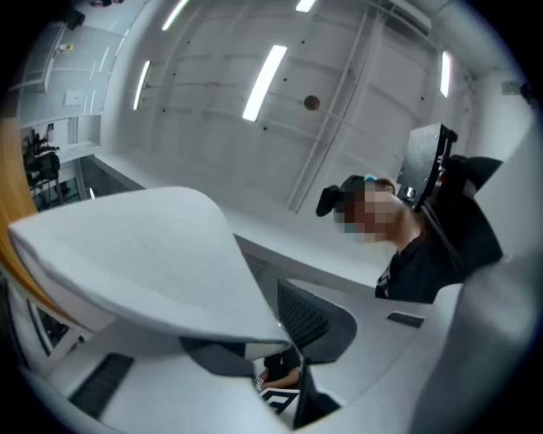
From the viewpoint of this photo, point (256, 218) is 2.0m away.
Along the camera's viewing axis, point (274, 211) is 2.3m out.
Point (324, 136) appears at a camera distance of 1.8m.
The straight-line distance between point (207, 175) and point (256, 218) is 1.6m.
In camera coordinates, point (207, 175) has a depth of 2.5m.
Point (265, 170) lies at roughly 2.5m from the camera.
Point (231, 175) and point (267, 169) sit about 0.8m from each other.
